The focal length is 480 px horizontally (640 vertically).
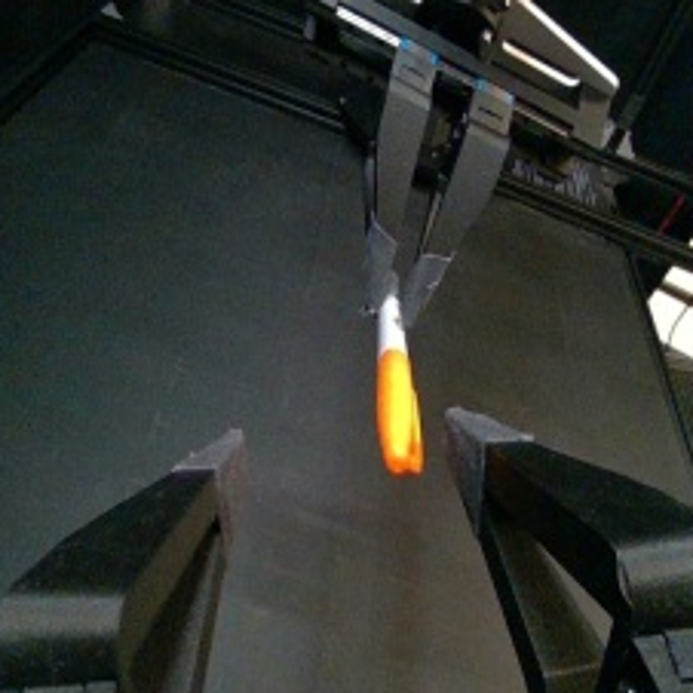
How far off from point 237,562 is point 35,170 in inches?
14.36

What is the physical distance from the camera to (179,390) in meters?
0.37

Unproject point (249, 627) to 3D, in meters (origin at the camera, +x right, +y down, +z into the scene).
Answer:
(-0.061, 0.133, 0.298)

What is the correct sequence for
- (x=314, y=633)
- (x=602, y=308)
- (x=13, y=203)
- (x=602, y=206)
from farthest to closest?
(x=602, y=206), (x=602, y=308), (x=13, y=203), (x=314, y=633)

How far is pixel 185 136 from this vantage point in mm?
548

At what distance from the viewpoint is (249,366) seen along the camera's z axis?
0.40 m

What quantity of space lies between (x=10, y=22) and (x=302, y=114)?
32.6cm

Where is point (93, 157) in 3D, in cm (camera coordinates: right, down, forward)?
(-26.3, -14.7, 49.2)

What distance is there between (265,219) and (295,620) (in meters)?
0.31

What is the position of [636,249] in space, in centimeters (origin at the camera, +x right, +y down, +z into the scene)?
(39.2, -9.8, 65.9)

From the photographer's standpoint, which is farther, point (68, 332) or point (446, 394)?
point (446, 394)

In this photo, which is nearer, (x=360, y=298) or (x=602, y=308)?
(x=360, y=298)

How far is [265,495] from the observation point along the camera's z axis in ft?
1.13

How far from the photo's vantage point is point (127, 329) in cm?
39.2

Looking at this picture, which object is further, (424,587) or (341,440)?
(341,440)

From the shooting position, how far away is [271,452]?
0.36m

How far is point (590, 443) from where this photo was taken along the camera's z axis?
1.477ft

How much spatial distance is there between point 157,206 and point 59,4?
269mm

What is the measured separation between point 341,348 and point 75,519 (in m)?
0.23

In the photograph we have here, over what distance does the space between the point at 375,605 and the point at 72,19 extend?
626 mm

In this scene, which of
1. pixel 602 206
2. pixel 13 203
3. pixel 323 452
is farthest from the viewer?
pixel 602 206

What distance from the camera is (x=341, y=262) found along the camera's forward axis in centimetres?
49.9

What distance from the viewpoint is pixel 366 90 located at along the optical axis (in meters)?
0.67
